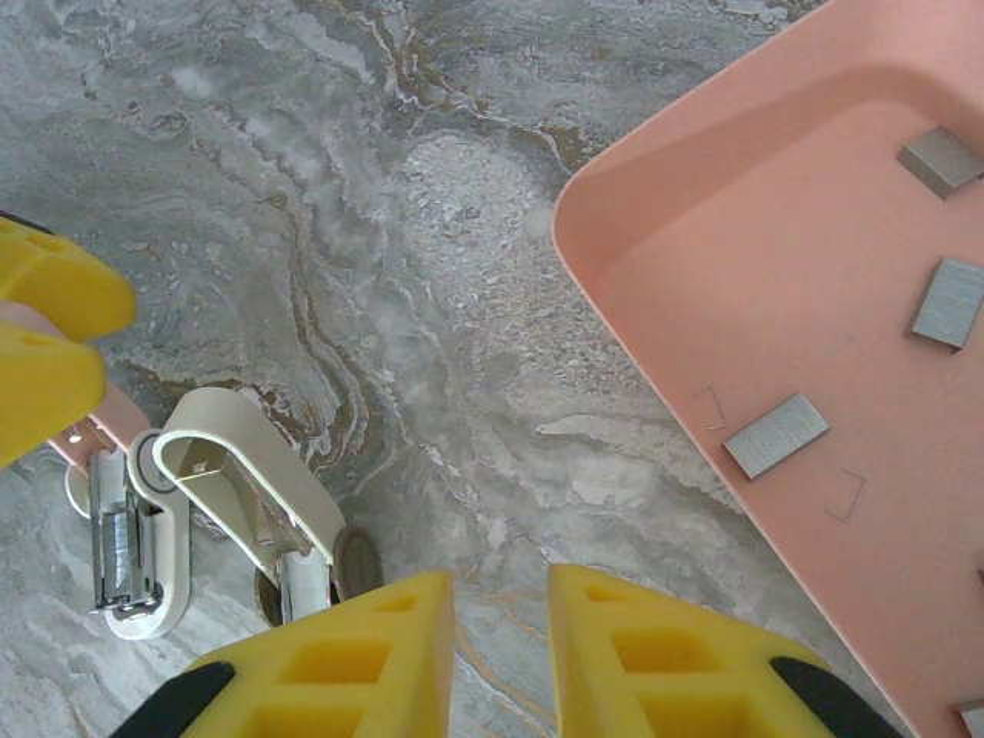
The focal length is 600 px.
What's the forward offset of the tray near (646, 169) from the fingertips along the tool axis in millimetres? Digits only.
109
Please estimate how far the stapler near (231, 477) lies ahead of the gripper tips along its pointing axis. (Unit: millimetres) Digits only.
52
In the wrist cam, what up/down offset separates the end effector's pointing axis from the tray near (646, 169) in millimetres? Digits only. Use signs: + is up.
51
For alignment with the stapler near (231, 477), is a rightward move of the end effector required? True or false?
false
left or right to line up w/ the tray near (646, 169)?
right
